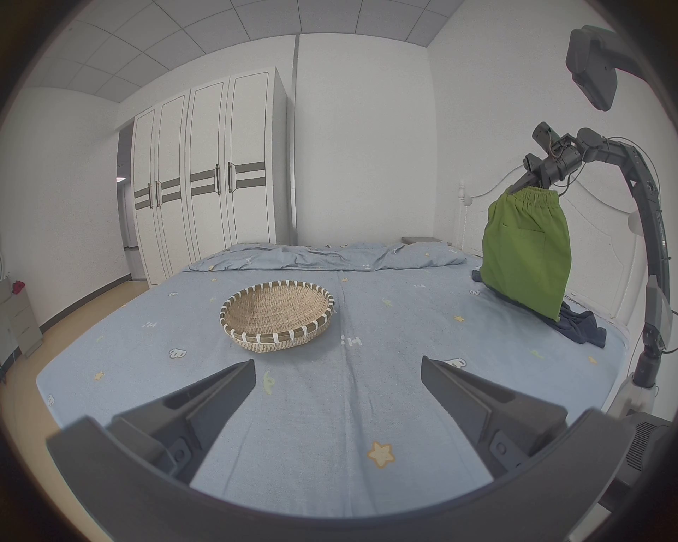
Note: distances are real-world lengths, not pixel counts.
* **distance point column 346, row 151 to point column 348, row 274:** 1459 millimeters.
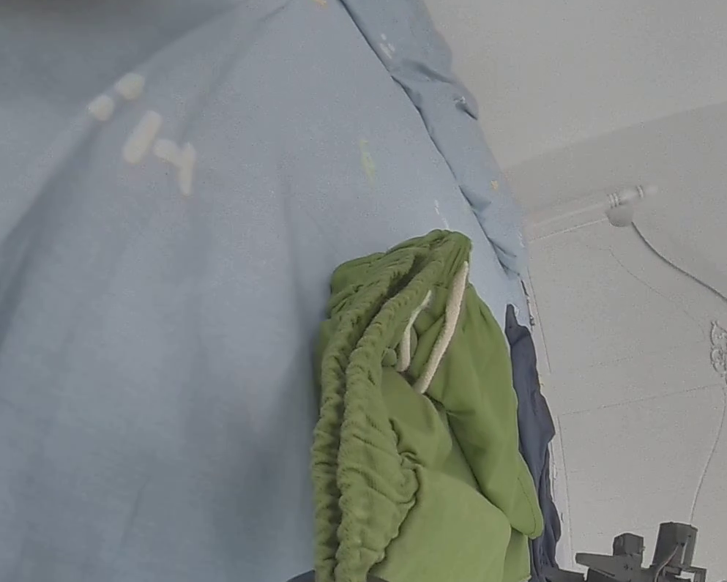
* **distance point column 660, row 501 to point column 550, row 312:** 648 millimeters.
